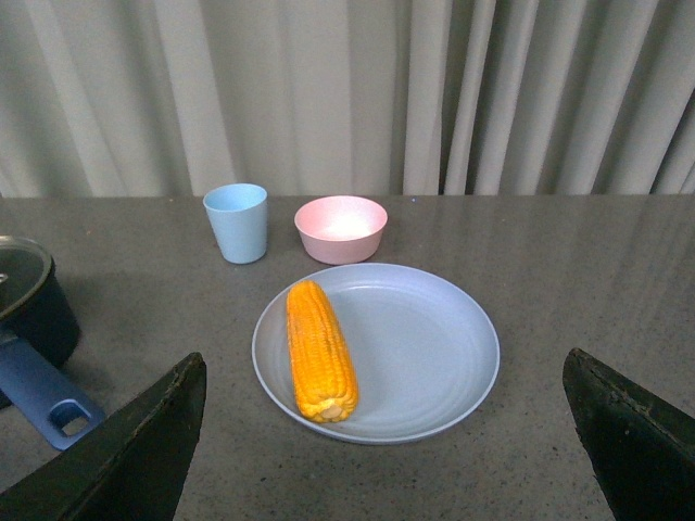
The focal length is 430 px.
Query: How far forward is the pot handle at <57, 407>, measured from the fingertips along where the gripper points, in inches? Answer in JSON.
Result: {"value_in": 4.1}
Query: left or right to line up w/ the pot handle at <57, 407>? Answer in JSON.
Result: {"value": "left"}
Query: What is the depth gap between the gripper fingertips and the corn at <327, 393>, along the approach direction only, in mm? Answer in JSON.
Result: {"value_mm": 160}
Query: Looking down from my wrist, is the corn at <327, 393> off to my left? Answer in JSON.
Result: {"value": true}
